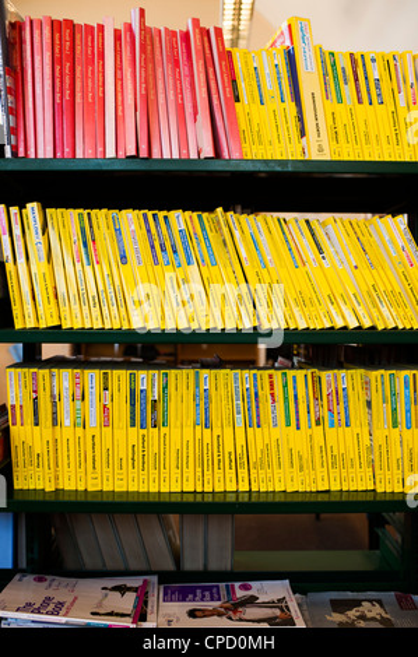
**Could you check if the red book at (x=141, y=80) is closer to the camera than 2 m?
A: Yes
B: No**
A

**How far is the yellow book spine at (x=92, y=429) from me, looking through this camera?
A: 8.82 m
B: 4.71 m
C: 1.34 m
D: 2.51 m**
C

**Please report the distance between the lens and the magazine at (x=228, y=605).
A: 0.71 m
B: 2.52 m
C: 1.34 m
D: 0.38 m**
C

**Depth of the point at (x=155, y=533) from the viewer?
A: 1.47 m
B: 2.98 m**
A

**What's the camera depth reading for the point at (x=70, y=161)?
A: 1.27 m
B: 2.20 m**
A

